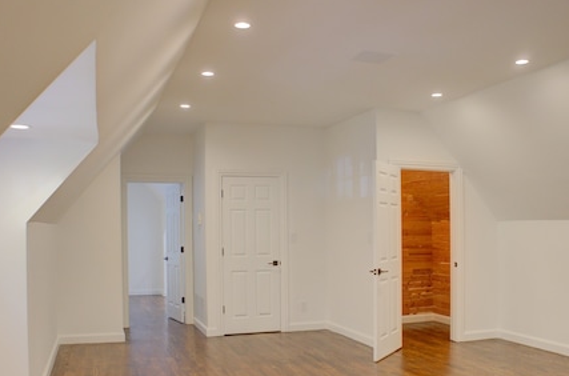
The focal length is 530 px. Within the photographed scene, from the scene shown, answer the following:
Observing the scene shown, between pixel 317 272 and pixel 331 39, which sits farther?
pixel 317 272

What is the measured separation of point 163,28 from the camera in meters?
2.66

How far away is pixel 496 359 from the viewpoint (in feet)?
17.8

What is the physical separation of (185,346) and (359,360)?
2106 millimetres

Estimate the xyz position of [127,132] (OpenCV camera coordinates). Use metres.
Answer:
(-1.57, -0.55, 5.39)

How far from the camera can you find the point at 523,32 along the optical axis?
3753 mm

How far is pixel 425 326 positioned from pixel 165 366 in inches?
155

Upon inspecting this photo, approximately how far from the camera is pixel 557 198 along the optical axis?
5.55 meters

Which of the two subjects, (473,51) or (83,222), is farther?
(83,222)

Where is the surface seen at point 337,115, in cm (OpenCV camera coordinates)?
(64, -87, 647)

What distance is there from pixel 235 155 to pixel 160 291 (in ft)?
18.5

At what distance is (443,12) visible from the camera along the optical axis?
3418mm

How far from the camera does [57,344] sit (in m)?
6.15

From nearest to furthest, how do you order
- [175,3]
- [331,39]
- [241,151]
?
[175,3] < [331,39] < [241,151]

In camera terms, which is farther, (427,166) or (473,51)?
(427,166)

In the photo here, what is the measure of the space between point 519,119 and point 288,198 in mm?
3076

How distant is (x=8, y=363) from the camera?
3600 mm

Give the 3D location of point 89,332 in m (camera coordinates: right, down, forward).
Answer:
(-2.39, 1.78, 6.47)

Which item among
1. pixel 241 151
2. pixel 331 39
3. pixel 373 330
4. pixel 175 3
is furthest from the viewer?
pixel 241 151

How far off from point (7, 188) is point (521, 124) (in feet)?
14.8

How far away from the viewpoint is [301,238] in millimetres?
7156

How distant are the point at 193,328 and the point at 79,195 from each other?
257 centimetres

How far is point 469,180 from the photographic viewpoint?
6.46 metres
